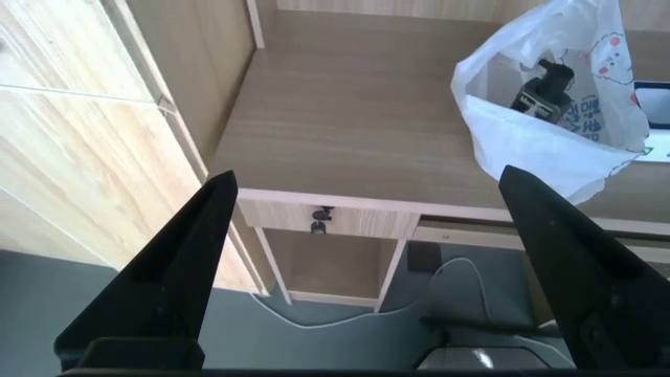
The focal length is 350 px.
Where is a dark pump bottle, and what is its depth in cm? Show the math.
Pixel: (542, 101)
Edges: (526, 82), (570, 99)
Span in pixels = sqrt((570 - 526)^2 + (99 - 82)^2) = 47 px
True span ≈ 5.9 cm
Distance = focal length * true span / span in pixels = 350 * 5.9 / 47 = 43.9 cm
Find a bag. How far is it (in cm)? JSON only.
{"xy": [576, 151], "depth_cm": 42.0}
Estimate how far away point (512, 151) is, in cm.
43.5
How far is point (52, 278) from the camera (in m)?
1.20
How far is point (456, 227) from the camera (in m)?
0.57
